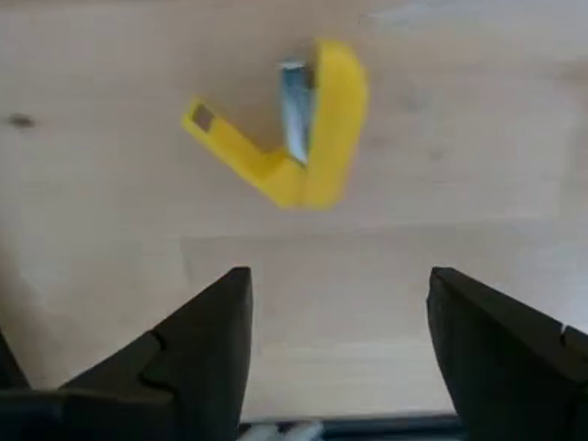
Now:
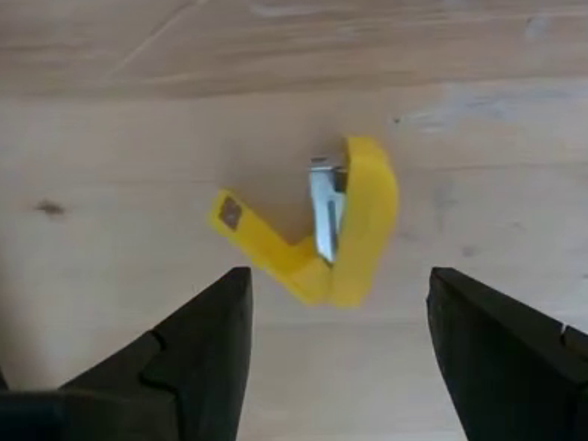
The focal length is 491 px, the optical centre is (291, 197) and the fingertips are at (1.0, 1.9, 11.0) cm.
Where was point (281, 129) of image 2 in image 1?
[249, 30]
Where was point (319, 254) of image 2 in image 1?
[291, 156]
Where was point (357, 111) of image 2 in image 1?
[325, 10]
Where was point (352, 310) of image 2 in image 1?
[327, 211]
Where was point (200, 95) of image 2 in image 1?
out of view
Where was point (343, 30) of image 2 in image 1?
out of view
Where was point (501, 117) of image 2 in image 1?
[466, 15]
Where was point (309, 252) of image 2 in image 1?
[281, 156]
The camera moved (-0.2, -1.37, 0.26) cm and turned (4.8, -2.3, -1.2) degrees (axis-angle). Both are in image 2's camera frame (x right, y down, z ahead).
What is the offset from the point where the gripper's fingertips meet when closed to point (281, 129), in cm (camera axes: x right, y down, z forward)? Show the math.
Same point in image 1: (249, 30)
Lens distortion: small
With the camera's turn undone = (249, 30) rotated by (-4.8, 2.3, 1.2) degrees = (273, 74)
Disparity in y = 74 - 129 = -55 px
Pixels from centre = 74 - 197 = -123 px
Depth = (focal length * move down - pixels from centre * move ahead) / disparity = (491 * (-1.37) - (-123) * 0.26) / (-55) = (-672.67 - (-31.98)) / (-55) = -640.69 / (-55) = 11.6 cm
Right of the camera = (x - centre x) * depth / focal length = (281 - 291) * 11.6 / 491 = -0.2 cm
Down from the camera = (y - centre y) * depth / focal length = (129 - 197) * 11.6 / 491 = -1.6 cm
From the fingertips = (right, down, depth) - fingertips = (-0.2, -1.6, 11.6) - (1.0, 1.9, 11.0) = (-1.2, -3.5, 0.6) cm
Between the fingers? no
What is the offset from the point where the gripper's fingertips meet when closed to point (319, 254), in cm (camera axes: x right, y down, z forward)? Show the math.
Same point in image 1: (291, 156)
Lens distortion: small
With the camera's turn undone = (291, 156) rotated by (-4.8, 2.3, 1.2) degrees = (311, 197)
Disparity in y = 197 - 254 = -57 px
Pixels from centre = 197 - 197 = 0 px
Depth = (focal length * move down - pixels from centre * move ahead) / disparity = (491 * (-1.37) - 0 * 0.26) / (-57) = (-672.67 - 0) / (-57) = -672.67 / (-57) = 11.8 cm
Right of the camera = (x - centre x) * depth / focal length = (319 - 291) * 11.8 / 491 = 0.7 cm
Down from the camera = (y - centre y) * depth / focal length = (254 - 197) * 11.8 / 491 = 1.4 cm
From the fingertips = (right, down, depth) - fingertips = (0.7, 1.4, 11.8) - (1.0, 1.9, 11.0) = (-0.3, -0.5, 0.8) cm
Between the fingers? maybe
